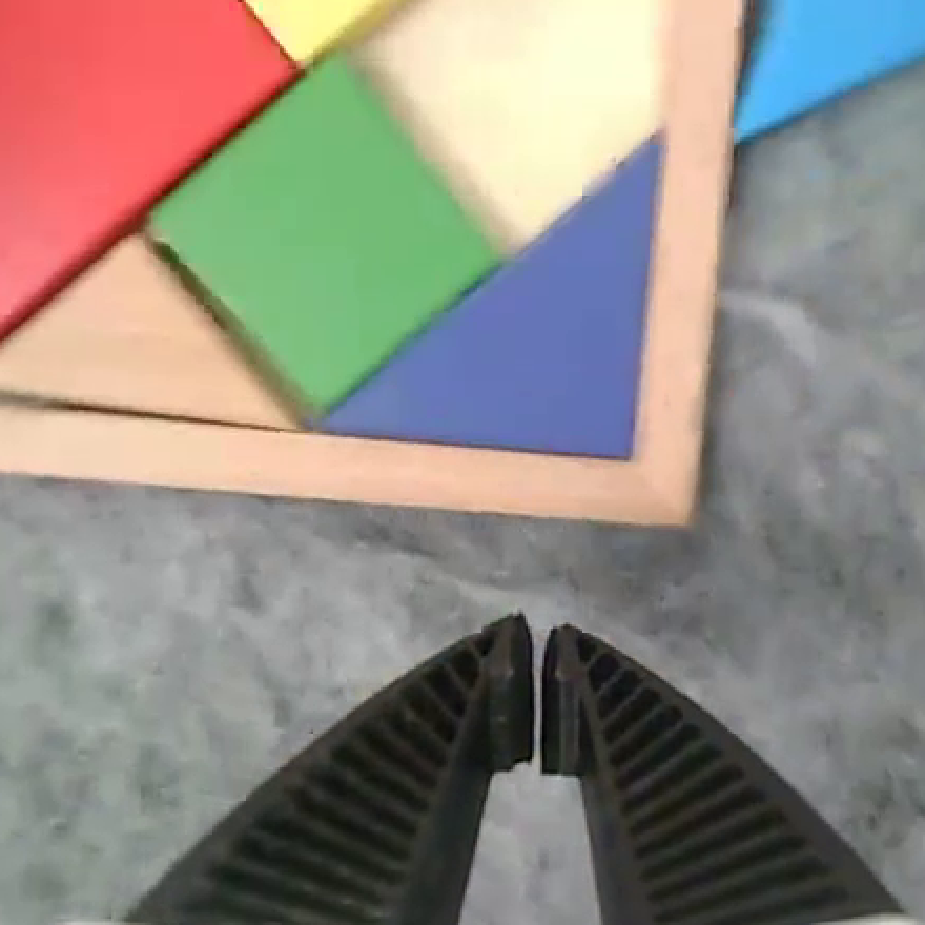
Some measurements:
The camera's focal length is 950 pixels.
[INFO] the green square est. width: 0.037 m.
